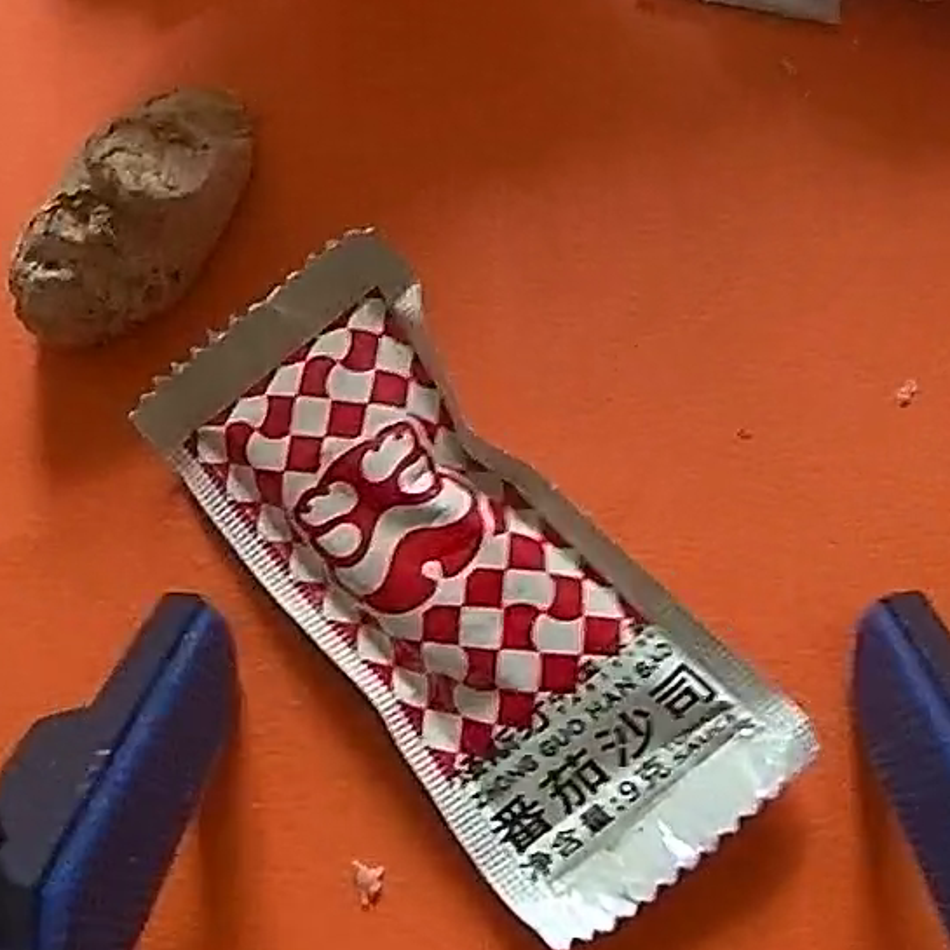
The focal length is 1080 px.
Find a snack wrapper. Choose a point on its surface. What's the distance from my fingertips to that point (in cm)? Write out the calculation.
Where the fingertips would meet: pixel (544, 624), depth ≈ 12.9 cm
Snack wrapper: pixel (583, 734), depth ≈ 10.8 cm
Ahead = object depth - fingertip depth = 10.8 - 12.9 = -2.1 cm
Right of the fingertips ≈ 0.4 cm
Down from the fingertips ≈ 0.7 cm
Distance = sqrt(ahead^2 + right^2 + down^2) = sqrt((-2.1)^2 + 0.4^2 + 0.7^2) = 2.2 cm
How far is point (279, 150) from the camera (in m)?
0.14
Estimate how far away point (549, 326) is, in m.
0.13
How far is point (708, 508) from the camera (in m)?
0.12
